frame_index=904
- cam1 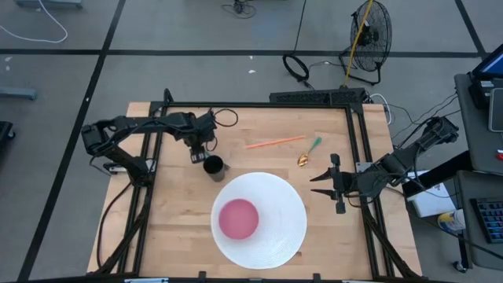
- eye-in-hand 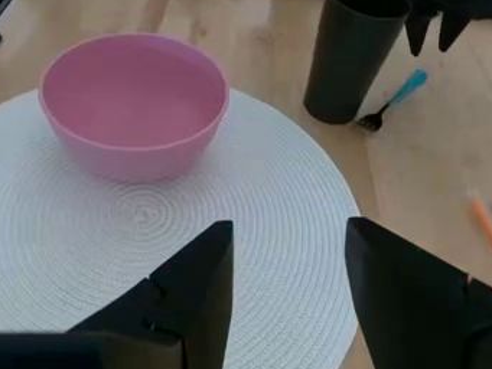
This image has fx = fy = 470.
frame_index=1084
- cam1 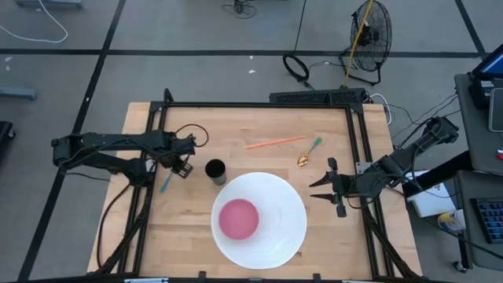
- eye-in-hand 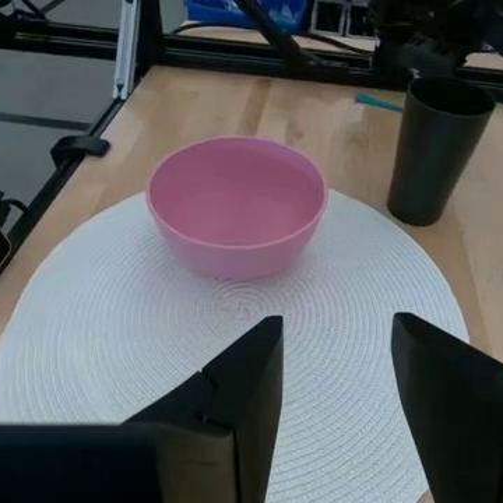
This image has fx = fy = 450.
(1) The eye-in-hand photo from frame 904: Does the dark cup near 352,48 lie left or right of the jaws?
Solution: right
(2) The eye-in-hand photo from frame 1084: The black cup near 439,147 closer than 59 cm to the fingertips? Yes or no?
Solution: Yes.
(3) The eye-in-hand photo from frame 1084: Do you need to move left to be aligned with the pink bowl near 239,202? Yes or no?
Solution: Yes.
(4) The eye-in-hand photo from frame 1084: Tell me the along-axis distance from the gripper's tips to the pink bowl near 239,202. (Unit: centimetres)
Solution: 33.3
